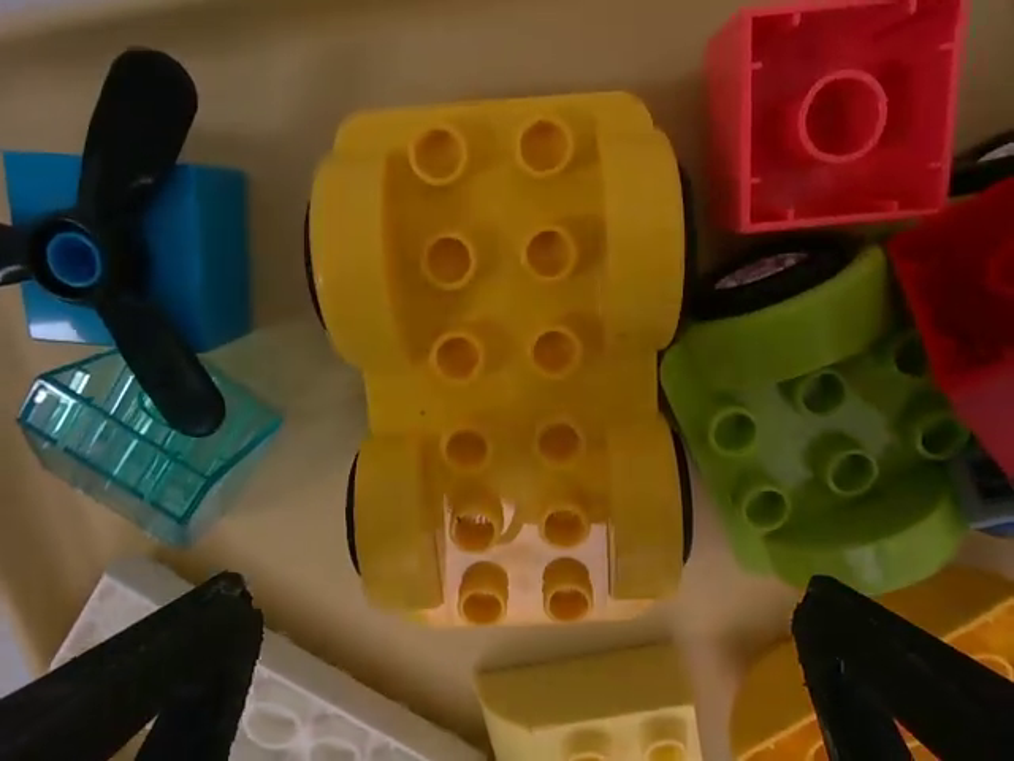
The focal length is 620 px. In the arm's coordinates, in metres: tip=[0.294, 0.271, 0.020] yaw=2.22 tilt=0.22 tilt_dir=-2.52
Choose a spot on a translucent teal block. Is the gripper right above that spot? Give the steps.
Translucent teal block: pixel (137, 458)
Going straight down, the gripper lands at: (522, 545)
Error right in the picture ~ -0.067 m
Error up in the picture ~ 0.019 m
Picture right, in the arm's axes = (cos(yaw), sin(yaw)) = (cos(2.22), sin(2.22)) = (-0.605, 0.797)
Picture up, in the arm's axes = (-sin(yaw), cos(yaw)) = (-0.797, -0.605)
Move = error right * picture right + error up * picture up = -0.067 * (-0.605, 0.797) + 0.019 * (-0.797, -0.605) = (0.025, -0.065) m
Goal = tip + move = (0.294, 0.271) + (0.025, -0.065) = (0.319, 0.206) m
Distance to move = sqrt(0.025**2 + (-0.065)**2) = 0.070 m
Lined up (within 0.02 m)? 0.070 >= 0.02, so no
